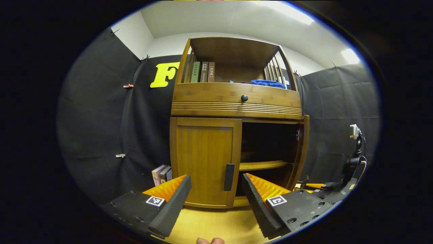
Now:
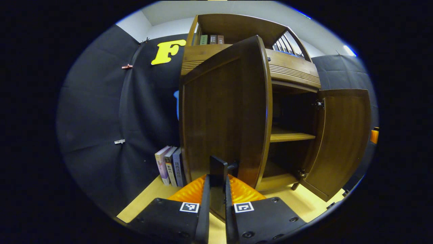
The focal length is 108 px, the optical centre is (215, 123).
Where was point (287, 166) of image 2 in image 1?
hidden
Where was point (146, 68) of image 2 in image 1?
[145, 90]
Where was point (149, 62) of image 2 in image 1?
[148, 84]
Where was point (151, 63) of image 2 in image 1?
[150, 85]
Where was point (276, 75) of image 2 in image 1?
[253, 114]
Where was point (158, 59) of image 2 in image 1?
[157, 82]
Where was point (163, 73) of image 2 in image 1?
[161, 97]
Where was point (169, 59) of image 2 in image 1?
[166, 83]
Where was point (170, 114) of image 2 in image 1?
[166, 136]
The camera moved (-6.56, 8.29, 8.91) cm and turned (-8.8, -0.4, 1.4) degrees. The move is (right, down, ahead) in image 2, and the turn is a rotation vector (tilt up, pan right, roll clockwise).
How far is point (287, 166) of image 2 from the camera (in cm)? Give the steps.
Same point in image 1: hidden, so can't triangulate
Estimated depth: about 53.8 cm
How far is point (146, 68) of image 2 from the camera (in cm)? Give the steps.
Same point in image 1: (145, 90)
Lens distortion: too large to triangulate
Estimated depth: about 67.1 cm
